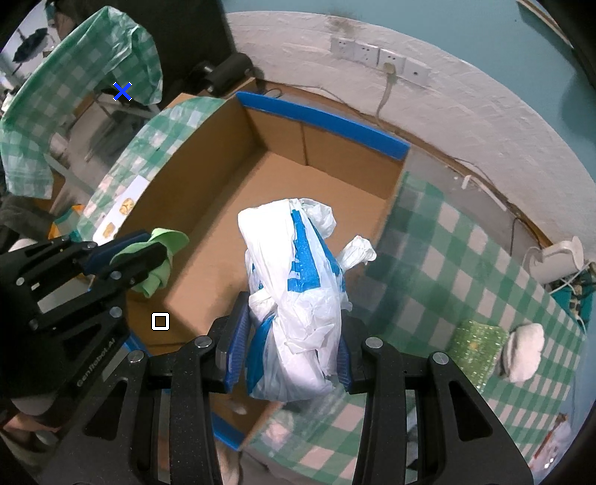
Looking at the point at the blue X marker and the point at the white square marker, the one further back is the point at the blue X marker.
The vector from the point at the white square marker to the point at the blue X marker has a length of 61.2 cm.
